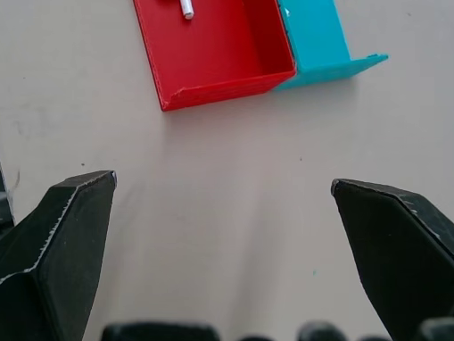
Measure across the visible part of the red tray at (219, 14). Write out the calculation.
True size: about 7.8 cm
Endpoints: (142, 34), (276, 0)
Size in pixels = sqrt((276 - 142)^2 + (34 - 0)^2) = 138 px
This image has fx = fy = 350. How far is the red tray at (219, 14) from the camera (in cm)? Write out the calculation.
Depth = focal length * true size / size in pixels = 350 * 7.8 / 138 = 19.8 cm
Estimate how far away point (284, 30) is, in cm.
19.6
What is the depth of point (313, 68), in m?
0.198
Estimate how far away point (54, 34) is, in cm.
18.4
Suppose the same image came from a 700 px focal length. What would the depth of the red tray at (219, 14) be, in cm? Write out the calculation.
Depth = focal length * true size / size in pixels = 700 * 7.8 / 138 = 39.6 cm
